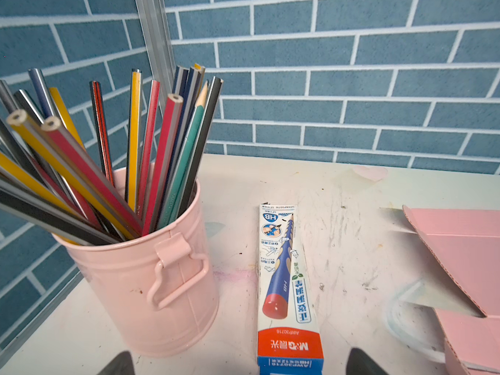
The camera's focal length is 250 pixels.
| fingertips to the pencil carton at (x=290, y=351) along approach axis | 6cm. |
| lateral move to align with the pencil carton at (x=290, y=351) | 4cm right. |
